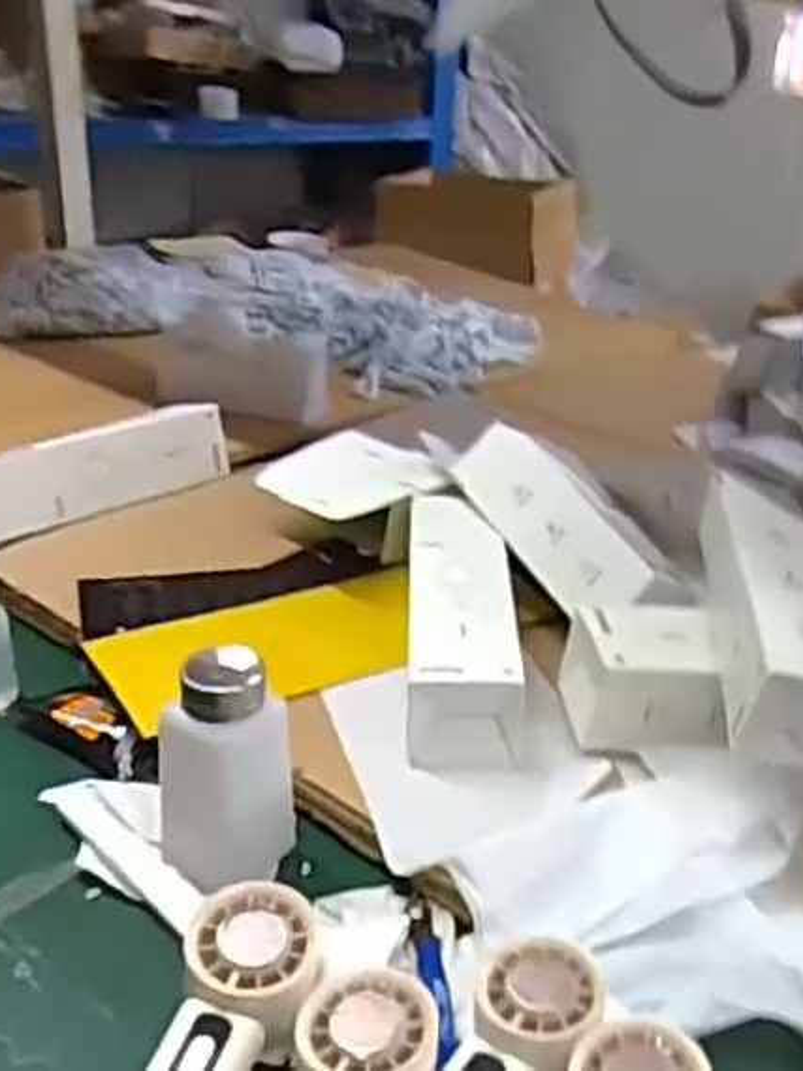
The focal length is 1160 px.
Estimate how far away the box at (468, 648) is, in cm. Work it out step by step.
Edge pixels: (464, 501), (462, 770)
True size ~ 17.4 cm
Size in pixels = sqrt((464 - 462)**2 + (770 - 501)**2) = 269 px
Distance = focal length * true size / size in pixels = 1160 * 17.4 / 269 = 75.0 cm
